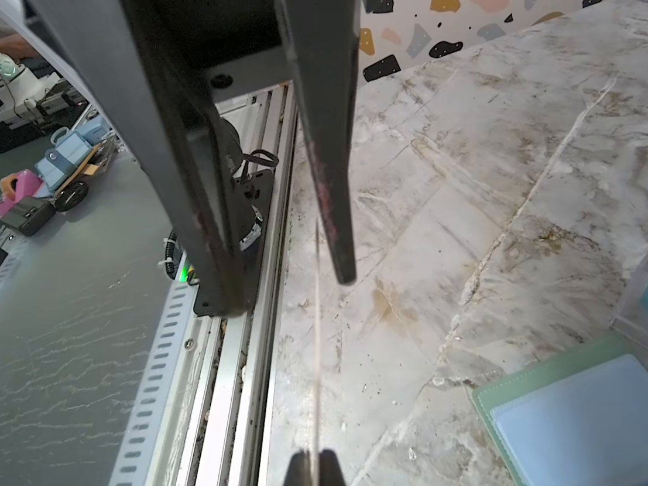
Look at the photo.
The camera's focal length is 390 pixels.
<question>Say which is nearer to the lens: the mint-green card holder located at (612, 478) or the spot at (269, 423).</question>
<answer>the mint-green card holder located at (612, 478)</answer>
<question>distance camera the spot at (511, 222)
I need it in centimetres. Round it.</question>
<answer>36 centimetres</answer>
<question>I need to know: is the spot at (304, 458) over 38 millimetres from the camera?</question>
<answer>yes</answer>
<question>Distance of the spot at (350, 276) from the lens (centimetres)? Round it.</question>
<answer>9 centimetres</answer>
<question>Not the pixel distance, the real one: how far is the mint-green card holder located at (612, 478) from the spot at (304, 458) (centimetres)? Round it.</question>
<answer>22 centimetres</answer>
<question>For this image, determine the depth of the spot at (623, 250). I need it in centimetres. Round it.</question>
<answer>31 centimetres</answer>
